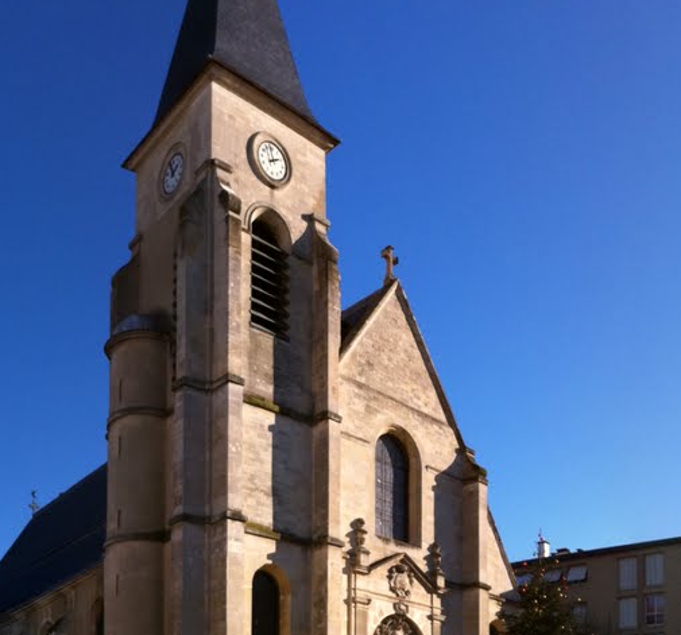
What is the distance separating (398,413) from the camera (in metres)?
40.6

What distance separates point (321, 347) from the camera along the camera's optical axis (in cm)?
3802

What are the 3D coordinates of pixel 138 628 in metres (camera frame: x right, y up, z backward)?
(-5.21, -8.02, -33.69)

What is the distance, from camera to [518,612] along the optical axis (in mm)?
36556

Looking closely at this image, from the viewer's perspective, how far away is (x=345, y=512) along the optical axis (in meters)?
37.5

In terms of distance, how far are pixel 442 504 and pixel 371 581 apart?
491cm

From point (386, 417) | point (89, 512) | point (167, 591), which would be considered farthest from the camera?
point (89, 512)

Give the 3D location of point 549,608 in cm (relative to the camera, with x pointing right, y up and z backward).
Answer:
(563, -785, -3534)

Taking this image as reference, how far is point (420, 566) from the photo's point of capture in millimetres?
39235

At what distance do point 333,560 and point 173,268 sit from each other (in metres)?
9.68

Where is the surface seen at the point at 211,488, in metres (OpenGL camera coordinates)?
(-3.37, -4.46, -34.07)

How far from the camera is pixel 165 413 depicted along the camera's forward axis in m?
36.0

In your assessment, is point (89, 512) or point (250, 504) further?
point (89, 512)

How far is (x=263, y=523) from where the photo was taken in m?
34.9

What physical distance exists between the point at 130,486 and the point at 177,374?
327 cm

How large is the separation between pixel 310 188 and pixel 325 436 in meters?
8.22

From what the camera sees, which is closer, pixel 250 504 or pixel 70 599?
pixel 250 504

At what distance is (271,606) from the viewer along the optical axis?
35270 mm

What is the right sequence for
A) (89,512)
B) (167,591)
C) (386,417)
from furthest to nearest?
(89,512)
(386,417)
(167,591)

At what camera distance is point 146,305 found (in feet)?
130

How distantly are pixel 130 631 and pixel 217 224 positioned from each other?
11.1 m

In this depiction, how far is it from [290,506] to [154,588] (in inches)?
170
